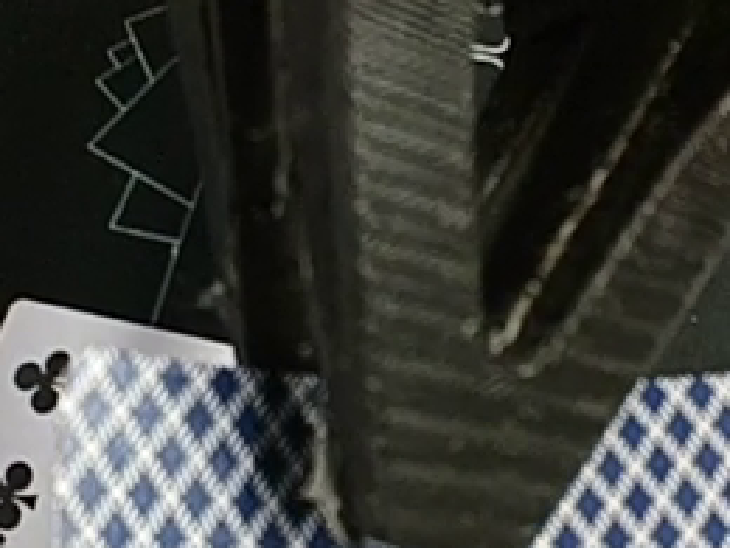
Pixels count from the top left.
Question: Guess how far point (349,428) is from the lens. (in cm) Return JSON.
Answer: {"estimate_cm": 6.2}

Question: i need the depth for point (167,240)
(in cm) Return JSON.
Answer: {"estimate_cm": 22.0}

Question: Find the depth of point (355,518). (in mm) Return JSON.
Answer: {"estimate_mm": 64}

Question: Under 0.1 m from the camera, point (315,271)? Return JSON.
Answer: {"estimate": true}

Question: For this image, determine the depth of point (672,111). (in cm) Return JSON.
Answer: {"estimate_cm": 7.1}

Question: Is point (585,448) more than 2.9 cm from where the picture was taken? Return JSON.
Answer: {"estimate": true}

